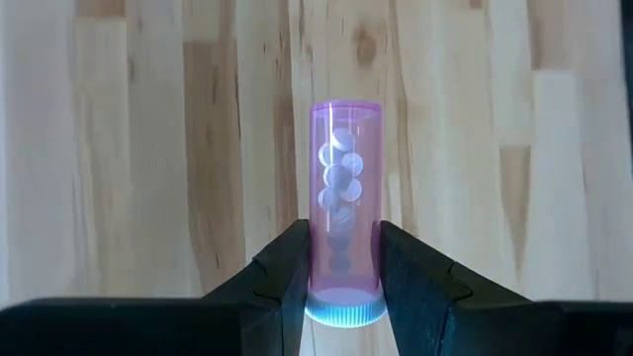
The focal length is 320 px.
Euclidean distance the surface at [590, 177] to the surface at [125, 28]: 43.3 cm
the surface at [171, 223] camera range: 25.6 cm
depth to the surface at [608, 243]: 29.8 cm
